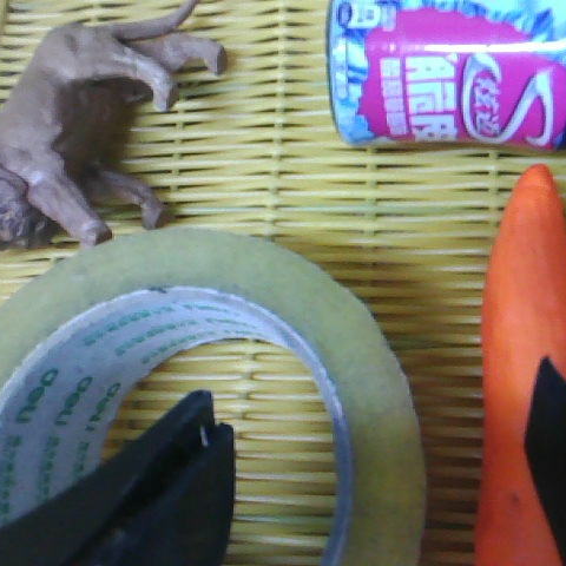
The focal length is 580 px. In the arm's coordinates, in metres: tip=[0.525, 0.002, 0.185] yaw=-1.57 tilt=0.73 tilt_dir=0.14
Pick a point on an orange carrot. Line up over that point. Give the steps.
Orange carrot: at (535, 355)
Where the gripper would land: (379, 429)
Offset right in the picture ≈ 0.035 m
Offset up in the picture ≈ 0.018 m
Picture right, in the arm's axes = (cos(yaw), sin(yaw)) = (cos(-1.57), sin(-1.57)) = (0.001, -1.000)
Picture up, in the arm's axes = (-sin(yaw), cos(yaw)) = (1.000, 0.001)
Move = offset right · picture right + offset up · picture up = 0.035 · (0.001, -1.000) + 0.018 · (1.000, 0.001) = (0.018, -0.035) m
New position = tip + move = (0.525, 0.002) + (0.018, -0.035) = (0.543, -0.033) m
Distance to move = √(0.018² + (-0.035)²) = 0.039 m
Lined up to begin with (within 0.02 m)? 0.039 ≥ 0.02, so no
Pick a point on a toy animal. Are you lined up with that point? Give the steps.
Toy animal: at (86, 118)
Where the gripper would land: (379, 429)
Offset right in the picture ≈ -0.089 m
Offset up in the picture ≈ 0.096 m
Picture right, in the arm's axes = (cos(yaw), sin(yaw)) = (cos(-1.57), sin(-1.57)) = (0.001, -1.000)
Picture up, in the arm's axes = (-sin(yaw), cos(yaw)) = (1.000, 0.001)
Move = offset right · picture right + offset up · picture up = -0.089 · (0.001, -1.000) + 0.096 · (1.000, 0.001) = (0.096, 0.089) m
New position = tip + move = (0.525, 0.002) + (0.096, 0.089) = (0.621, 0.091) m
Distance to move = √(0.096² + 0.089²) = 0.131 m
Lined up (within 0.02 m)? 0.131 ≥ 0.02, so no
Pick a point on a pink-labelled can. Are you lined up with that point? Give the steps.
Pink-labelled can: at (474, 73)
Where the gripper would land: (379, 429)
Offset right in the picture ≈ 0.026 m
Offset up in the picture ≈ 0.085 m
Picture right, in the arm's axes = (cos(yaw), sin(yaw)) = (cos(-1.57), sin(-1.57)) = (0.001, -1.000)
Picture up, in the arm's axes = (-sin(yaw), cos(yaw)) = (1.000, 0.001)
Move = offset right · picture right + offset up · picture up = 0.026 · (0.001, -1.000) + 0.085 · (1.000, 0.001) = (0.085, -0.026) m
New position = tip + move = (0.525, 0.002) + (0.085, -0.026) = (0.610, -0.024) m
Distance to move = √(0.085² + (-0.026)²) = 0.089 m
Lined up (within 0.02 m)? 0.089 ≥ 0.02, so no
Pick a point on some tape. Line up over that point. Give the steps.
Tape: at (228, 355)
Where the gripper would land: (379, 429)
Offset right in the picture ≈ -0.053 m
Offset up in the picture ≈ 0.028 m
Picture right, in the arm's axes = (cos(yaw), sin(yaw)) = (cos(-1.57), sin(-1.57)) = (0.001, -1.000)
Picture up, in the arm's axes = (-sin(yaw), cos(yaw)) = (1.000, 0.001)
Move = offset right · picture right + offset up · picture up = -0.053 · (0.001, -1.000) + 0.028 · (1.000, 0.001) = (0.028, 0.053) m
New position = tip + move = (0.525, 0.002) + (0.028, 0.053) = (0.553, 0.055) m
Distance to move = √(0.028² + 0.053²) = 0.060 m
Lined up to begin with (within 0.02 m)? 0.060 ≥ 0.02, so no
